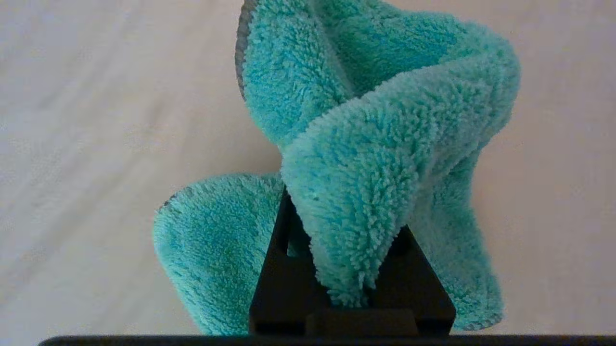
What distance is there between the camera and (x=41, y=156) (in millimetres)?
145

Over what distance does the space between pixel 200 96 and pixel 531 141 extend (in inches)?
7.82

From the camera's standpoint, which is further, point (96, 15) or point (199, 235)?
point (96, 15)

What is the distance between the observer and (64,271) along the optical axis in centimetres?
12.8

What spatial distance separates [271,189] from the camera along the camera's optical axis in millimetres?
124

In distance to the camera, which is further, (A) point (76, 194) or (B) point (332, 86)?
(A) point (76, 194)

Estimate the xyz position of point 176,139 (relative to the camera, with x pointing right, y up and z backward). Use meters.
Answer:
(-0.068, 0.018, -0.157)

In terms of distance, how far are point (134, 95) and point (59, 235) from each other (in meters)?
0.077

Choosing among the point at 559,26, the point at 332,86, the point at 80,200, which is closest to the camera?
the point at 332,86

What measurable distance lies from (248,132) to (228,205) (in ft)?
0.182

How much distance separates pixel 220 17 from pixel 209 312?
17.0cm

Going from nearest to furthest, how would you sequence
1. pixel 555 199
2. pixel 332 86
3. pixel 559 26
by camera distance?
1. pixel 332 86
2. pixel 555 199
3. pixel 559 26

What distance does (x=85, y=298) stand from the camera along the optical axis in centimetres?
12.6

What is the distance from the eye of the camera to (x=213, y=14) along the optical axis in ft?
0.631

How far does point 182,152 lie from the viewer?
0.508 ft

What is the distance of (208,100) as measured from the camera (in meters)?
0.168

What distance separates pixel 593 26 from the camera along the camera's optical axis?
232 mm

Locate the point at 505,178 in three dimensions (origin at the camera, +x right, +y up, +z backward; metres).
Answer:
(0.113, -0.002, -0.176)

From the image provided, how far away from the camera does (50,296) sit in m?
0.125

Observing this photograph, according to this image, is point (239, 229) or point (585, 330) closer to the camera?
point (239, 229)

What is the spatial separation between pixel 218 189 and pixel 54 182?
0.278ft

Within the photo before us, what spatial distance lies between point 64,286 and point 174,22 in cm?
15.3

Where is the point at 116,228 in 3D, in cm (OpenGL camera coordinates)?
(-8.7, -2.4, -13.7)
